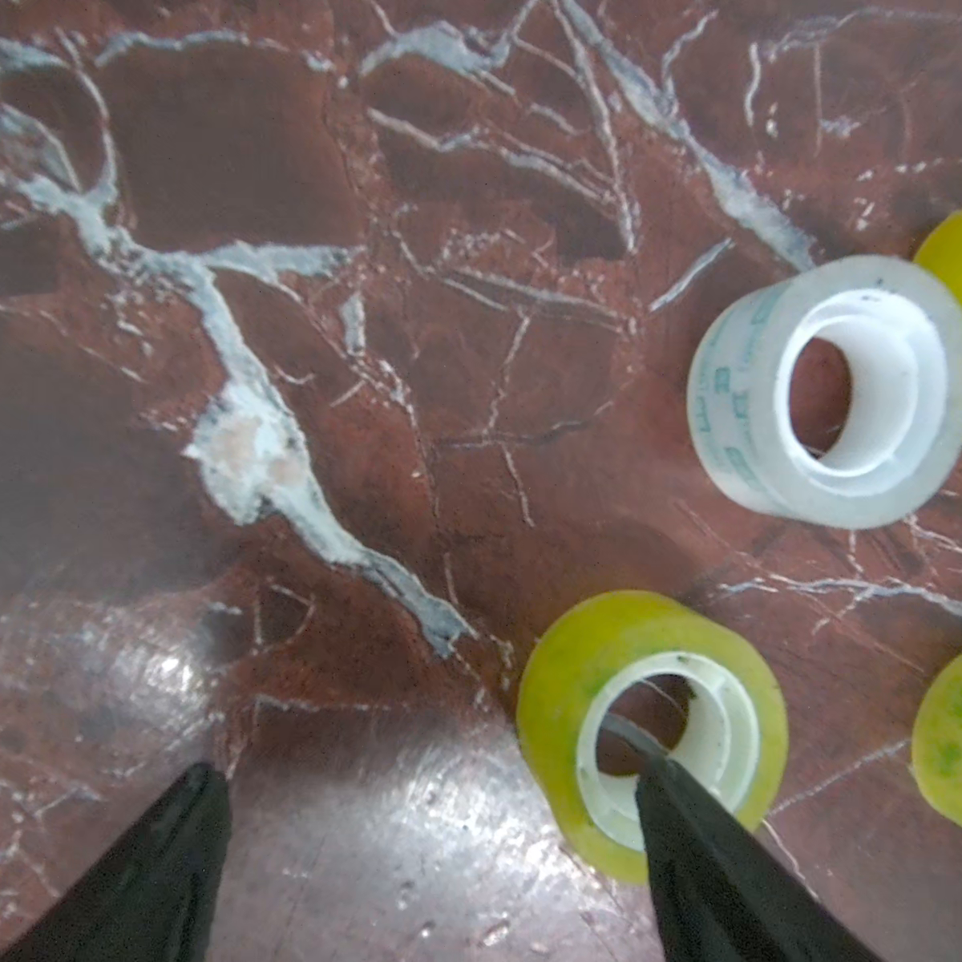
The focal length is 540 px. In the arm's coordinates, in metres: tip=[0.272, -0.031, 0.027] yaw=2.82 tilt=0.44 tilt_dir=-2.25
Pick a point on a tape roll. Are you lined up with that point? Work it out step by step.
Tape roll: pixel (628, 636)
Spot straight below the gripper: (418, 733)
Error right in the picture ~ 0.037 m
Error up in the picture ~ 0.023 m
Picture right, in the arm's axes = (cos(yaw), sin(yaw)) = (cos(2.82), sin(2.82)) = (-0.949, 0.316)
Picture up, in the arm's axes = (-sin(yaw), cos(yaw)) = (-0.316, -0.949)
Move = error right * picture right + error up * picture up = 0.037 * (-0.949, 0.316) + 0.023 * (-0.316, -0.949) = (-0.042, -0.010) m
Target = tip + move = (0.272, -0.031) + (-0.042, -0.010) = (0.230, -0.041) m
Distance to move = sqrt((-0.042)**2 + (-0.010)**2) = 0.043 m
Lined up (within 0.02 m)? 0.043 >= 0.02, so no
